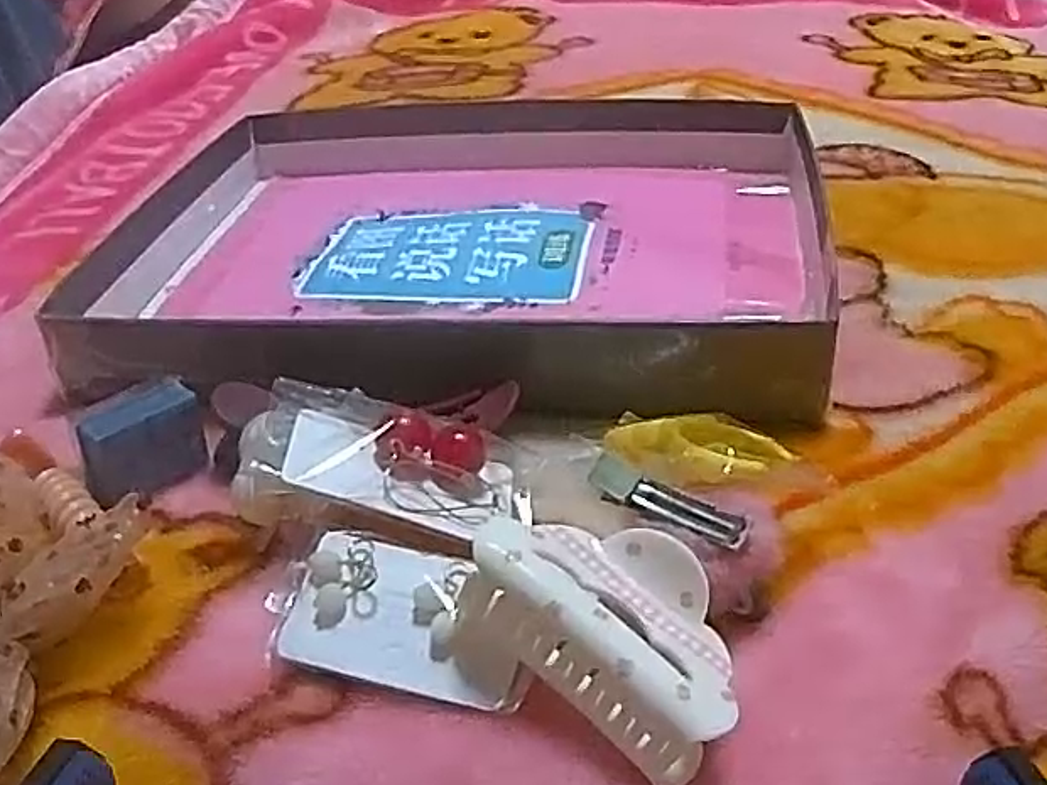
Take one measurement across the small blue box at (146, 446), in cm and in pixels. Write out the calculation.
True size ≈ 3.8 cm
Edges: (131, 386), (158, 493)
Apparent size = sqrt((158 - 131)^2 + (493 - 386)^2) = 110 px
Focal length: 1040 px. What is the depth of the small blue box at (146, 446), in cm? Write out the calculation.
Distance from the camera = focal length * true size / apparent size = 1040 * 3.8 / 110 = 35.9 cm
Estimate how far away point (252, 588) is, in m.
0.296
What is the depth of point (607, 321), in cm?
33.3
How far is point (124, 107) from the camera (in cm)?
68.5
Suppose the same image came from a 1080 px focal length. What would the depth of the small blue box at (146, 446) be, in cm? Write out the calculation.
Distance from the camera = focal length * true size / apparent size = 1080 * 3.8 / 110 = 37.3 cm
